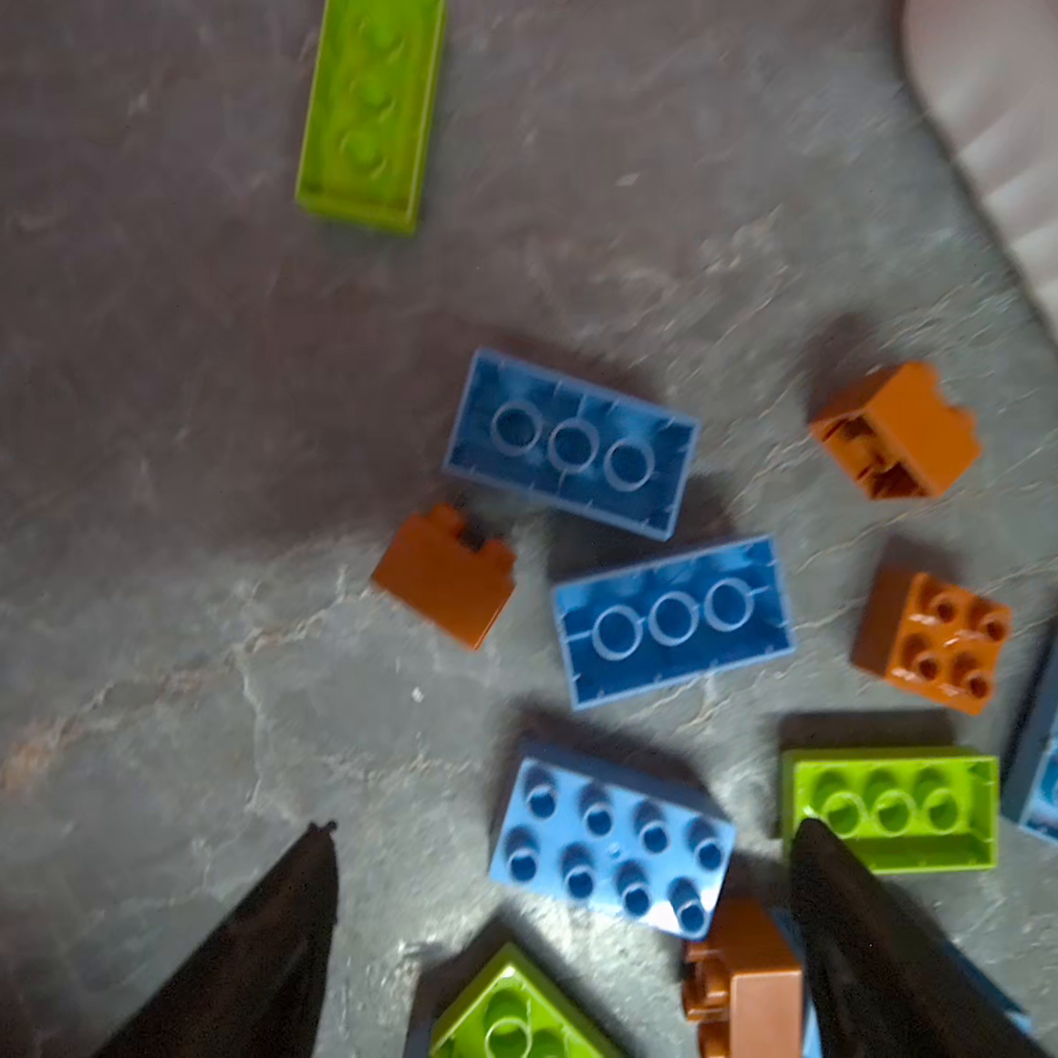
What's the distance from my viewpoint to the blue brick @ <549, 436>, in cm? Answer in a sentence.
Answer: Seen from the camera, the blue brick @ <549, 436> lies at a depth of 17.1 centimetres.
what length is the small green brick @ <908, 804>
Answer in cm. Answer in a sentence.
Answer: Lengthwise, the small green brick @ <908, 804> comes in at around 6.8 centimetres.
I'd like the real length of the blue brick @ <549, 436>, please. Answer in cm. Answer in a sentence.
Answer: The maximum extent of the blue brick @ <549, 436> is roughly 6.4 centimetres.
